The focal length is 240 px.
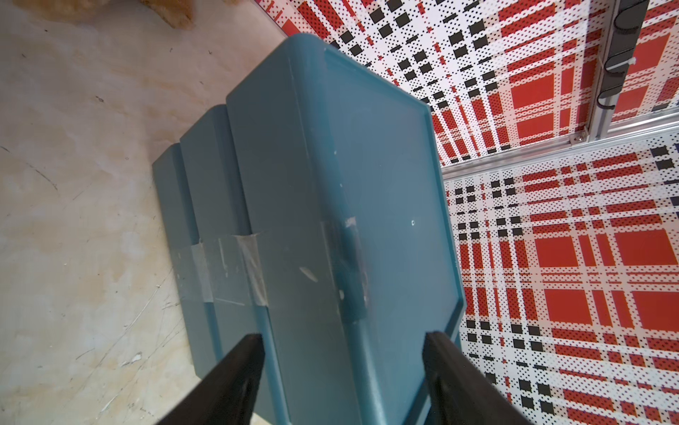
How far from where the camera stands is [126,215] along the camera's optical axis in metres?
0.22

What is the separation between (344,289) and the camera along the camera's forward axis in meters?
0.11

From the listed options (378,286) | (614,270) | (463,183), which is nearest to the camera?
(378,286)

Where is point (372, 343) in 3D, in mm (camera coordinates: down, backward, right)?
(59, -112, 15)

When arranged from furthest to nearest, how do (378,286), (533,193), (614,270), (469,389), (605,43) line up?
(533,193), (614,270), (605,43), (378,286), (469,389)

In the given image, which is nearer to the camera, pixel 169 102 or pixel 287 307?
pixel 287 307

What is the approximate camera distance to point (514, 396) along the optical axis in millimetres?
546

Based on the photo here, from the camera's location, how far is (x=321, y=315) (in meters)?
0.12

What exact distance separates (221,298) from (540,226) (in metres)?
0.75

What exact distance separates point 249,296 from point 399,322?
3.69 inches

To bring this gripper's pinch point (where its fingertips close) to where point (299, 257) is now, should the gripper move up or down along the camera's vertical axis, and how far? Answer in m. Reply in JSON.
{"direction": "up", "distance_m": 0.028}

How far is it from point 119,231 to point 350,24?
1.508 feet

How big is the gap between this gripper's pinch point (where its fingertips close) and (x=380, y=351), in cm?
3.3

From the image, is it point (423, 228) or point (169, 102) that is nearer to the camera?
point (423, 228)

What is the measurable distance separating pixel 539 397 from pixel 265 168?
2.436 feet

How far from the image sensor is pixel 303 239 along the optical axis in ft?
0.38

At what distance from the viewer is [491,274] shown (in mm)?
647

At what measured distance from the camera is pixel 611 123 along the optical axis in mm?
554

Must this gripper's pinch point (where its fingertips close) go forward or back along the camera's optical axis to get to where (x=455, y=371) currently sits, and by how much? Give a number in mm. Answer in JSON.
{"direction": "back", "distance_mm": 24}

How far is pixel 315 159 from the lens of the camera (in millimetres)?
108

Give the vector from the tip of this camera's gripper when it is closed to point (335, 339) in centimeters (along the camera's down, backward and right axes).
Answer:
(0.7, -1.7, -0.3)

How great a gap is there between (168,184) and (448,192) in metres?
0.77

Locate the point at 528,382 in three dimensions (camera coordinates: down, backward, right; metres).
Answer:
(0.368, -0.539, 0.428)

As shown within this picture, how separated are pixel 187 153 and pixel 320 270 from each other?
0.468 ft

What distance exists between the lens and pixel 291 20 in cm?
44.0

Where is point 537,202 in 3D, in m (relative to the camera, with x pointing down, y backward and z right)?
(-0.018, -0.632, 0.523)

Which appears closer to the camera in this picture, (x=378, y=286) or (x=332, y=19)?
(x=378, y=286)
